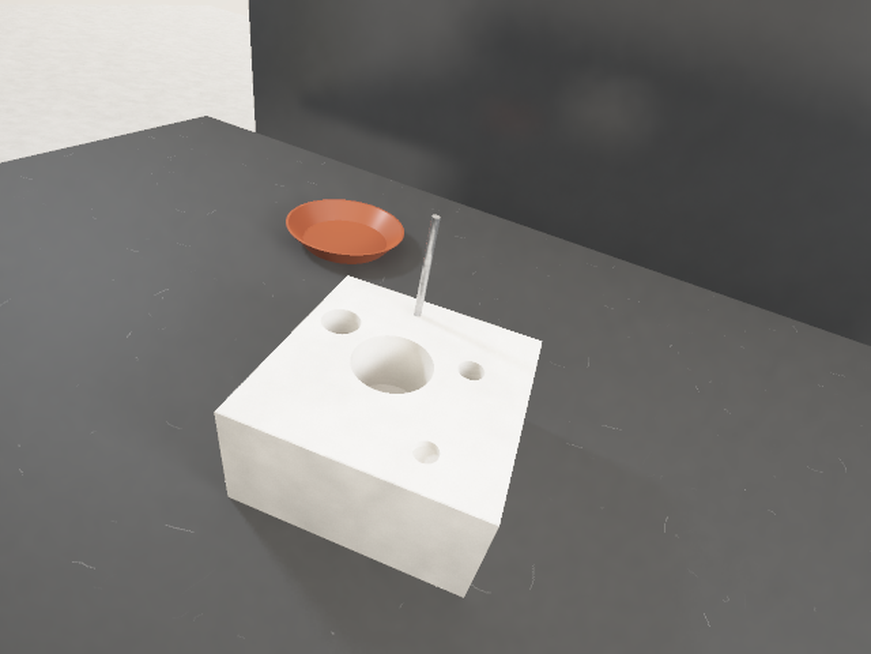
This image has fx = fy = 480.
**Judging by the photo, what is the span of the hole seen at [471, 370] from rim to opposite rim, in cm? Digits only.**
1.6

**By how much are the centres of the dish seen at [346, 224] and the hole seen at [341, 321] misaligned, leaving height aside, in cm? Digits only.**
22.0

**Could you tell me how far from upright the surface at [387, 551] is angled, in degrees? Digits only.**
0

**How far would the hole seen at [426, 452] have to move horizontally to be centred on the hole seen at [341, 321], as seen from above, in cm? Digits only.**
10.2

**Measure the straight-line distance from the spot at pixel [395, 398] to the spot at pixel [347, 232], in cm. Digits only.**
30.5

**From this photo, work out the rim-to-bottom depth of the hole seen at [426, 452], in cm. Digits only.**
0.4

